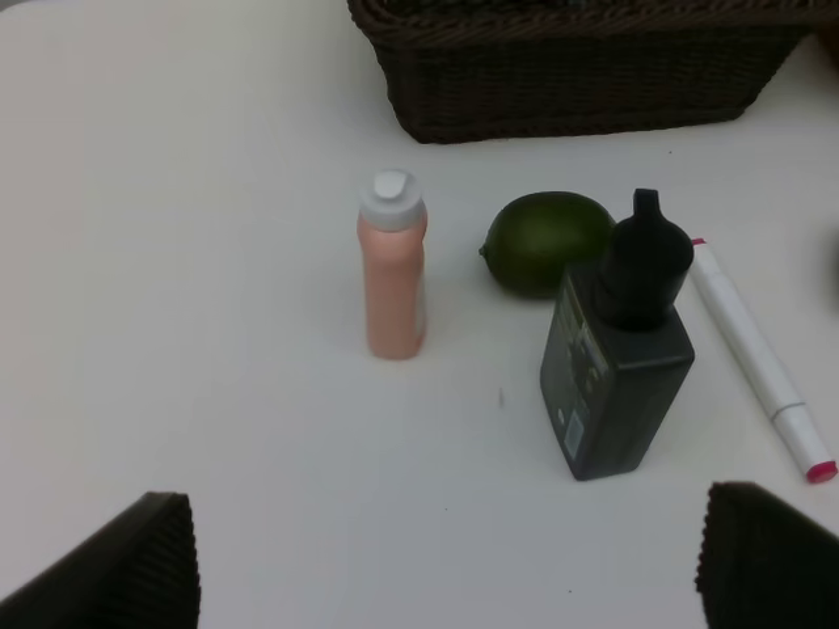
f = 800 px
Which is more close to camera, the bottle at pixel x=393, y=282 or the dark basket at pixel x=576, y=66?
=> The bottle
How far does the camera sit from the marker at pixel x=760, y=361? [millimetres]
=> 425 millimetres
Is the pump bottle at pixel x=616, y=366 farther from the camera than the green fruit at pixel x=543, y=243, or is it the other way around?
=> The green fruit
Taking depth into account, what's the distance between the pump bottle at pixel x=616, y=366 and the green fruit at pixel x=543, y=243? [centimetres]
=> 13.7 centimetres
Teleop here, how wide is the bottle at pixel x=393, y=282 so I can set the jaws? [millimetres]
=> 29 millimetres
